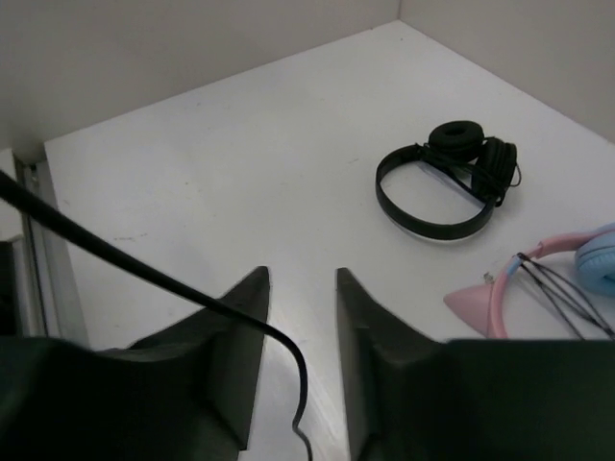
[INFO] camera depth of the spot at (117, 301): 40.4cm.
[INFO] line length the spot at (265, 146) to the spot at (522, 408): 54.2cm.
[INFO] camera distance the spot at (599, 190) minus the spot at (290, 284): 6.1cm.
[INFO] closer: the spot at (265, 146) or the spot at (307, 84): The spot at (265, 146).
[INFO] range to the spot at (344, 213): 46.3cm.
[INFO] spatial distance the spot at (117, 301) to the spot at (599, 190): 58.7cm.
